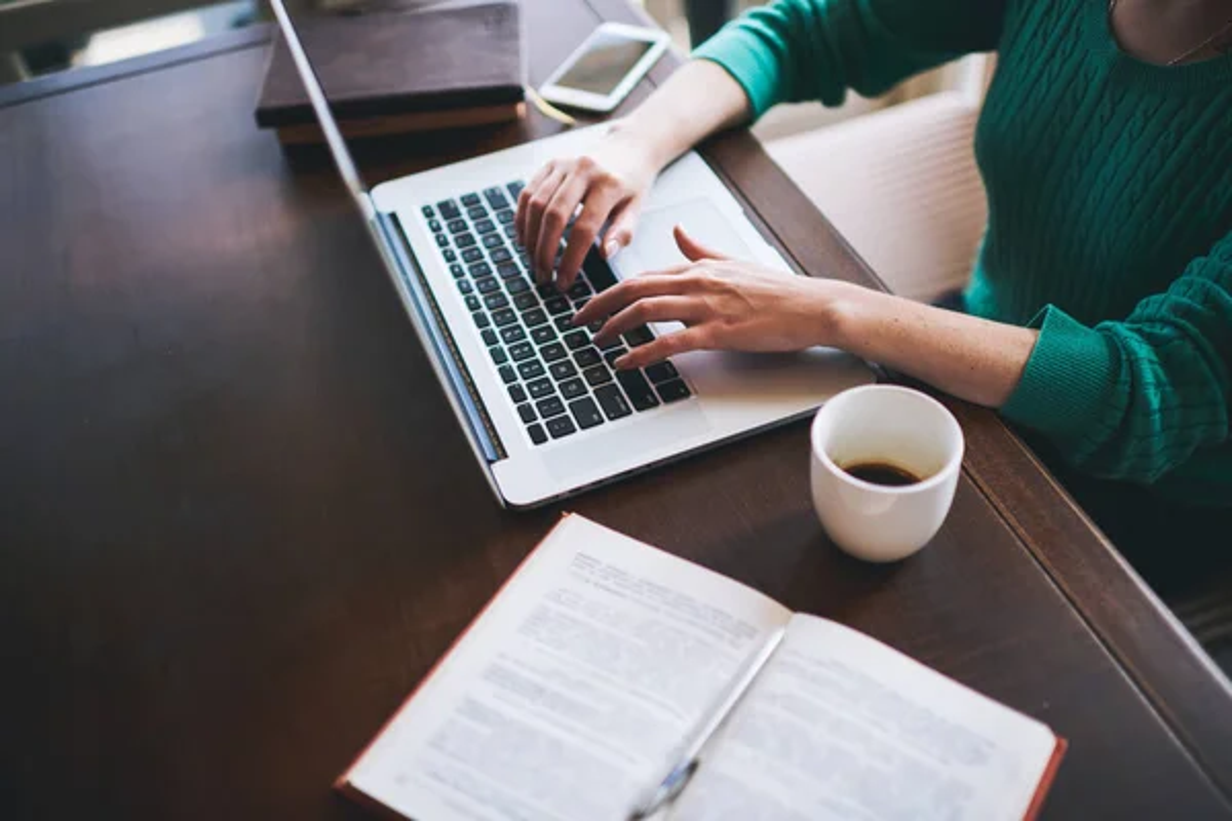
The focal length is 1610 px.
- point (953, 276) depth value: 59 inches.
- farther one between the white smartphone and the white coffee cup: The white smartphone.
- the white smartphone at (604, 66) → the laptop keyboard at (543, 325) length: 13 inches.
- depth to the laptop keyboard: 43 inches.
- depth reading for point (623, 618): 36 inches.
- straight-line distance point (623, 618) to point (684, 460): 5 inches.
- measured depth of point (684, 460): 40 inches.
- point (200, 549) depth value: 39 inches.
